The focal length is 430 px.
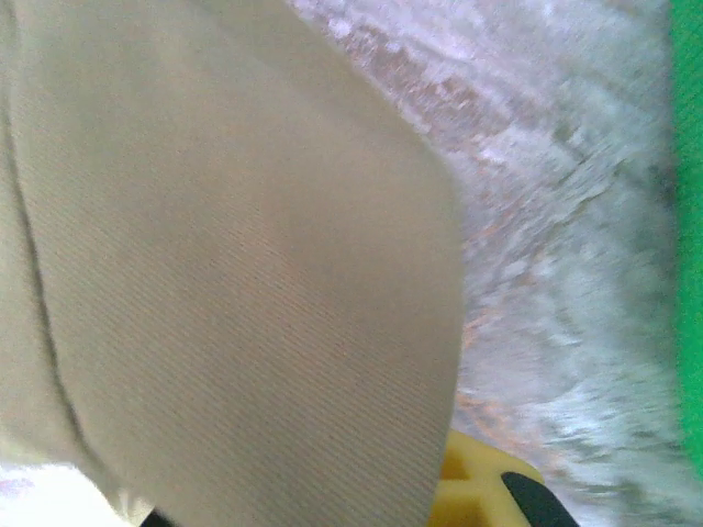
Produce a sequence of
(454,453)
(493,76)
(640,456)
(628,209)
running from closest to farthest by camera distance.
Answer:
(454,453) → (640,456) → (628,209) → (493,76)

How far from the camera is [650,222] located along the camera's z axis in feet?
0.775

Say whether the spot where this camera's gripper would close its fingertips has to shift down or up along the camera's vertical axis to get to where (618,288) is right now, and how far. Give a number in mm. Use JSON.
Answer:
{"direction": "up", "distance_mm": 22}

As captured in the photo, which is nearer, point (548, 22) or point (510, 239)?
point (510, 239)

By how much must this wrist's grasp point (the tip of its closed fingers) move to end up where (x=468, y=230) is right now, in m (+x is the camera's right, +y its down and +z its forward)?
(0.065, -0.055, 0.151)

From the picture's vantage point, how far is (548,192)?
246mm

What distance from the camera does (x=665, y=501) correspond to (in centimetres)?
20.5

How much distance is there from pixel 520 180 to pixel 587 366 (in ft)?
0.355

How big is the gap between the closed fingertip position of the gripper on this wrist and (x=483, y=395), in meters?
0.150

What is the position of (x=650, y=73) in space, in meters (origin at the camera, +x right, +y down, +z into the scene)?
(0.180, -0.116, 0.257)

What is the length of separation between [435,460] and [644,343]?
0.207 m

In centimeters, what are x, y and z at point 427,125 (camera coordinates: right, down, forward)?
(4.6, -8.5, 26.2)

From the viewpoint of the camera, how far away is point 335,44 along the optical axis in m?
0.282

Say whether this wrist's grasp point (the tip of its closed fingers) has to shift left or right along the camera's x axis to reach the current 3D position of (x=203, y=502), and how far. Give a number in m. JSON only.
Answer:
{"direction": "left", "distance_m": 0.021}

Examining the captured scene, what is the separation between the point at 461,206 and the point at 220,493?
0.709 ft

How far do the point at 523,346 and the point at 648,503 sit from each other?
9.2 cm

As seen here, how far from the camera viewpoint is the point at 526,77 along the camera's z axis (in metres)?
0.264

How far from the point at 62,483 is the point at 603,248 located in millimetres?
324

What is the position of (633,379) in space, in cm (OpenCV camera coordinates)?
(14.4, 5.9, 21.9)

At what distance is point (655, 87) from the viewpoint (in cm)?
25.5

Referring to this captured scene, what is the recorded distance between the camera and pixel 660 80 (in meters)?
0.255

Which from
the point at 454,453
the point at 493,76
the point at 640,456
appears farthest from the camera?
the point at 493,76

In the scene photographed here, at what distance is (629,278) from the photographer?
0.756ft

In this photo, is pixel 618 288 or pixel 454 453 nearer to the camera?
pixel 454 453

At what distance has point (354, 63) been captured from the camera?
27.7 centimetres

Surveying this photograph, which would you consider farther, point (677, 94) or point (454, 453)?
point (677, 94)

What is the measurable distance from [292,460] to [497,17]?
302 mm
